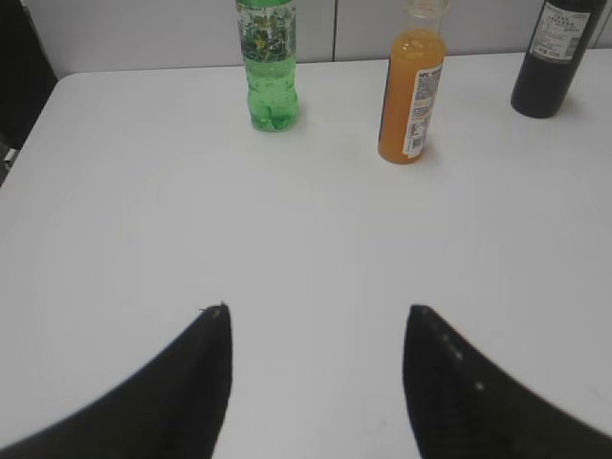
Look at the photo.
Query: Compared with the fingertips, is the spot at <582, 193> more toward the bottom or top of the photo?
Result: top
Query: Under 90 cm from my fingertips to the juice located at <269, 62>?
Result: yes
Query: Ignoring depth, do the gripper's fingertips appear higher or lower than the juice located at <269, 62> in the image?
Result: lower
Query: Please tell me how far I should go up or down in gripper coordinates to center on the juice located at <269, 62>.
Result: up by 5.0 cm
